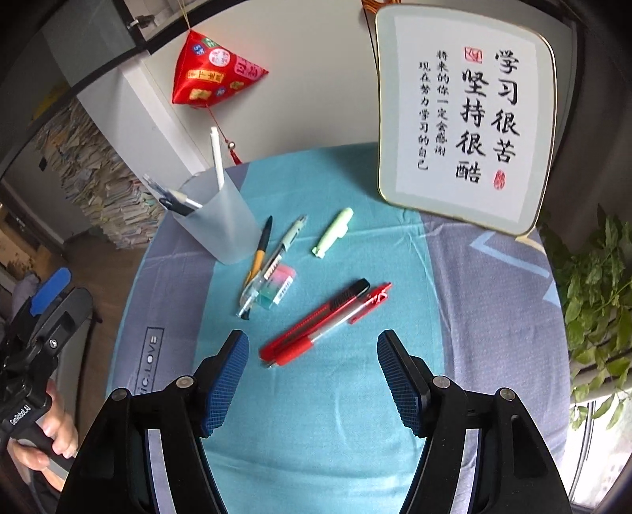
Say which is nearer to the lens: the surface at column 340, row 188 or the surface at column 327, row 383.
the surface at column 327, row 383
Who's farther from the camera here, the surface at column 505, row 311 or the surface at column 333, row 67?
the surface at column 333, row 67
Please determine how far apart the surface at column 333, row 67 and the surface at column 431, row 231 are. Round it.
42 cm
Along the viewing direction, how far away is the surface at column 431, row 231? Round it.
24 cm
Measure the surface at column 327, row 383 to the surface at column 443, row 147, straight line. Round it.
25 cm
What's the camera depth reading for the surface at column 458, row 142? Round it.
19 cm
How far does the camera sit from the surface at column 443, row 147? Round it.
20 cm
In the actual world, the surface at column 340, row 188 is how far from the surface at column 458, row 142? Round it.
16 cm
